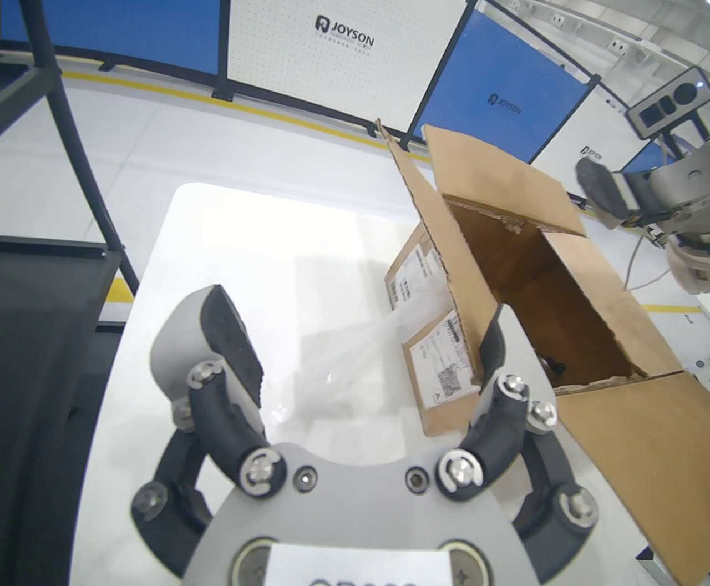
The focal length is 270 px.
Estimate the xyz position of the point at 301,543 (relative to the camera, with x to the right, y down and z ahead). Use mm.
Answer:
(-12, 50, 50)

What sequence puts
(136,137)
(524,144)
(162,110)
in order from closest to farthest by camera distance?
(136,137) → (162,110) → (524,144)

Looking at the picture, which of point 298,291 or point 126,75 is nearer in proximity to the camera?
point 298,291

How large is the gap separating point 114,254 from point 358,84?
216.4 centimetres

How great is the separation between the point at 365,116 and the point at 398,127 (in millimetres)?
318

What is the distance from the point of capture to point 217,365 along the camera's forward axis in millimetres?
77

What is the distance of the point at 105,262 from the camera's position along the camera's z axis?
525 mm

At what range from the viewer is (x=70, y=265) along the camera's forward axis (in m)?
0.497

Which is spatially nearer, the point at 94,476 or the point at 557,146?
the point at 94,476

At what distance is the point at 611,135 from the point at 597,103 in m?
0.557

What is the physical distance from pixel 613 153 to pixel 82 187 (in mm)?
4458

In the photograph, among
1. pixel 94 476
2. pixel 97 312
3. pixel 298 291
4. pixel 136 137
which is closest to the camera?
pixel 94 476

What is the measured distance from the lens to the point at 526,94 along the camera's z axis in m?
2.219

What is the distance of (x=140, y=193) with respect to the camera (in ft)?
3.743

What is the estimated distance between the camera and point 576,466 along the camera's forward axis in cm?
34.9

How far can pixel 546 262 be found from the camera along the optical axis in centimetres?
44.7

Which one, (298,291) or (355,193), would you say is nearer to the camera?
(298,291)

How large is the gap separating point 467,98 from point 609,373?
2.594 metres

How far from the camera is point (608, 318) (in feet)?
0.985

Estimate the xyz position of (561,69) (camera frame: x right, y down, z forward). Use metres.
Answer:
(1.709, -1.918, 2.063)

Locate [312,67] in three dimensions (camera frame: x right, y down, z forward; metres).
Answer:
(-0.358, -1.636, 1.846)

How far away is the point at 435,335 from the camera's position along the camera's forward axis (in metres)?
0.302

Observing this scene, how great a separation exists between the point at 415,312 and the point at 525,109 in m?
3.005
